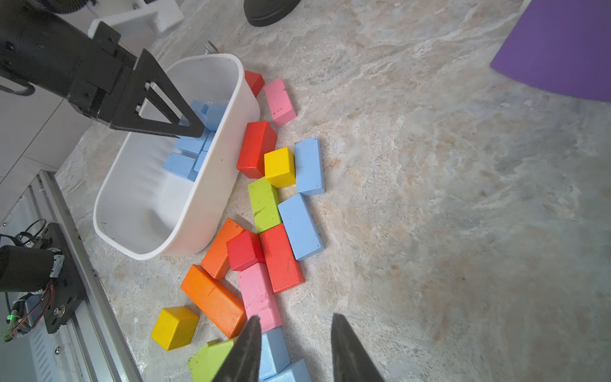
How far are the fingers' ends from the yellow cube at (280, 167)? Report lengths in mm. -> 165 mm.
How far should I advance the hand so its fingertips are level with the blue cube at (275, 347)? Report lengths in mm. -> 53 mm.
Estimate how far the blue cube at (275, 347) sits to the left or right of the gripper tips. Report lengths in mm. -> 20 mm to the left.
